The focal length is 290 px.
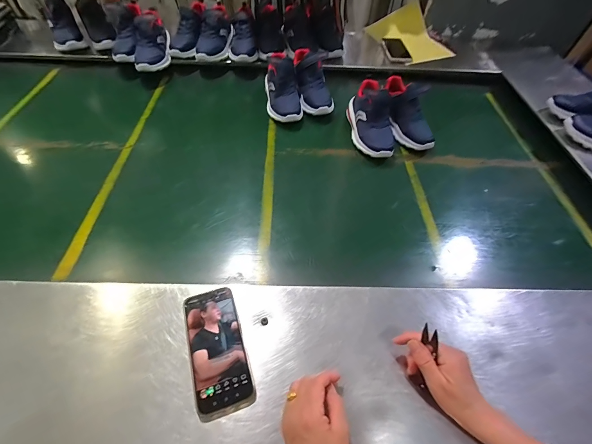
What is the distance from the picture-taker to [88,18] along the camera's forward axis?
869 mm

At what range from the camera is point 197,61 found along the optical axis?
872 mm

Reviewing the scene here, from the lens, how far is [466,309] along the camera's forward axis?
457 mm

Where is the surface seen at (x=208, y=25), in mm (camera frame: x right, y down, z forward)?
(-263, -593, 863)

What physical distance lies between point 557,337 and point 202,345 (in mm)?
542

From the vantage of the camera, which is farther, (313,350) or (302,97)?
(302,97)

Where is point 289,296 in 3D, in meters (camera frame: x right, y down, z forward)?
(-0.010, 0.122, 0.467)

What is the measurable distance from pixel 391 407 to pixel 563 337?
0.990 feet

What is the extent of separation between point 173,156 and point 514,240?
77.7cm

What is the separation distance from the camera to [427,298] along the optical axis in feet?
1.541

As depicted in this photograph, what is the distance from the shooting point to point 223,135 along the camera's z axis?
41.77 inches

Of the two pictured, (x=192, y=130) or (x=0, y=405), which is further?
(x=192, y=130)

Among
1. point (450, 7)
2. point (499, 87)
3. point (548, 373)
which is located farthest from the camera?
point (450, 7)

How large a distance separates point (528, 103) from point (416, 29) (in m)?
0.459

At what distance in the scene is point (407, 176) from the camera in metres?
0.676

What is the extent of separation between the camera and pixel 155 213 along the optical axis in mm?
582

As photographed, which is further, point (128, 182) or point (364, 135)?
point (364, 135)

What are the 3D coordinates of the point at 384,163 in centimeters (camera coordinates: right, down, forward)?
(21.7, -14.4, 70.4)

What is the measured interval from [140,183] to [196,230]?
182 millimetres

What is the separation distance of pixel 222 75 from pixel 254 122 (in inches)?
7.18

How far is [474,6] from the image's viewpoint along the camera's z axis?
0.956 m

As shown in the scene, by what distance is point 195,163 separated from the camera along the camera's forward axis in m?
0.686

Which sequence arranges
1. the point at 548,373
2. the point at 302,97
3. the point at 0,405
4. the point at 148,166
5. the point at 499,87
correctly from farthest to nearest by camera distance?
the point at 499,87 > the point at 302,97 > the point at 148,166 > the point at 0,405 > the point at 548,373
